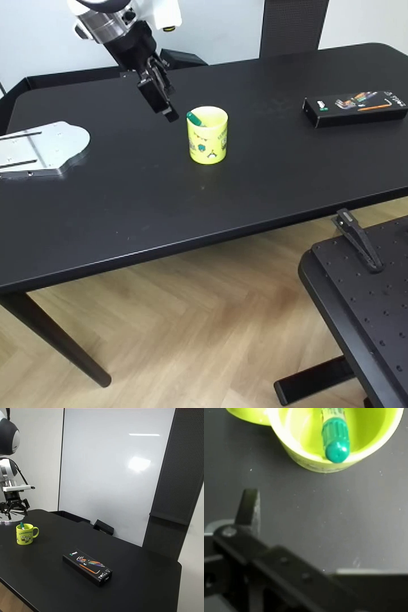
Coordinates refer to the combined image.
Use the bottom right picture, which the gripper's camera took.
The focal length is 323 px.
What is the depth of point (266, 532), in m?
0.292
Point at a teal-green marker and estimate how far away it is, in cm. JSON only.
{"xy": [333, 413], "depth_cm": 21.4}
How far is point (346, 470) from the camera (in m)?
0.292
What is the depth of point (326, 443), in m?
0.189
